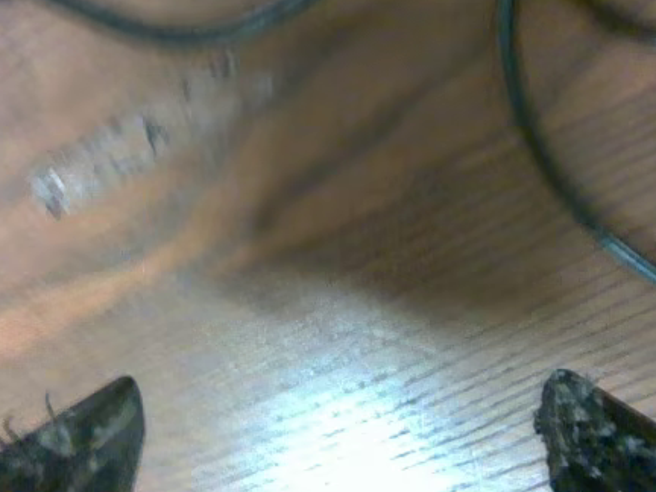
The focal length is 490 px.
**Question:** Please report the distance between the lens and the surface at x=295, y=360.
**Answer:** 5.5 in

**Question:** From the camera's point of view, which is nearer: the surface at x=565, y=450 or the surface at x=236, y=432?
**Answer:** the surface at x=565, y=450

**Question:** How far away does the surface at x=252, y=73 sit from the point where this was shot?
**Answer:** 5.4 in

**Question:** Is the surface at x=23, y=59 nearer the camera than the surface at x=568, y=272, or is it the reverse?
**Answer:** the surface at x=568, y=272

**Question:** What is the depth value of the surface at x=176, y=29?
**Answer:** 5.6 in

